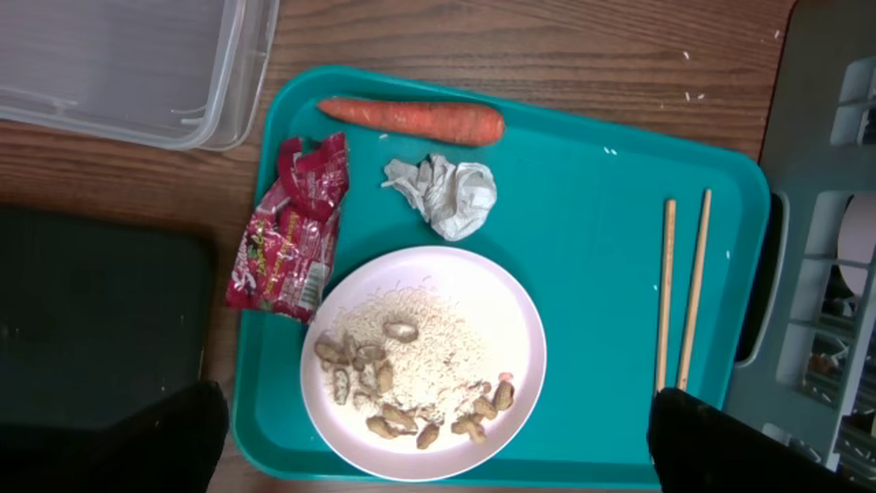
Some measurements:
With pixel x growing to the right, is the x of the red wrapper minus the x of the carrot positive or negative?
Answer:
negative
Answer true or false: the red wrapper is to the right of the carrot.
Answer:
false
